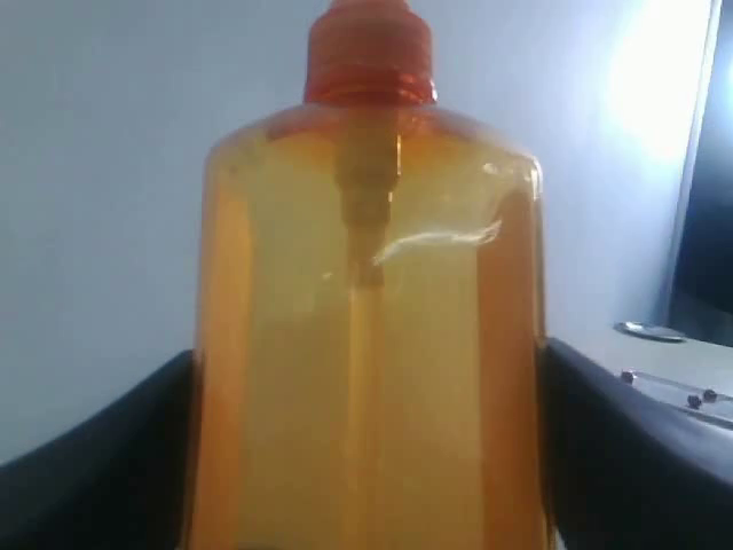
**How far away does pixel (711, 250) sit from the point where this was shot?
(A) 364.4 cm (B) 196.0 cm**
B

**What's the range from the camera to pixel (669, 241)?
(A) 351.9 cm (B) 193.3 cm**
B

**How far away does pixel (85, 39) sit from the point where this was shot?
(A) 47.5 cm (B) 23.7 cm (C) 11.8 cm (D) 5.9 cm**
A

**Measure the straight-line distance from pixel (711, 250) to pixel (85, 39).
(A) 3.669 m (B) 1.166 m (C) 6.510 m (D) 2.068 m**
D

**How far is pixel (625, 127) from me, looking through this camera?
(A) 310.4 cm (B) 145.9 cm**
B

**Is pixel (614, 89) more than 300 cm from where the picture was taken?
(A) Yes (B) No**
B

